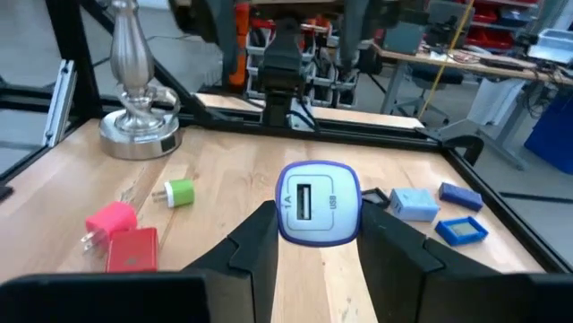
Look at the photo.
Question: Panning a tight window horizontally from the purple USB charger at [317, 202] toward the light blue block at [412, 204]: is that a pan to the right or left?
Answer: right

Question: A hand reaching in from which edge of the photo is more likely to knock the light blue block at [412, 204], right or left?
Answer: right

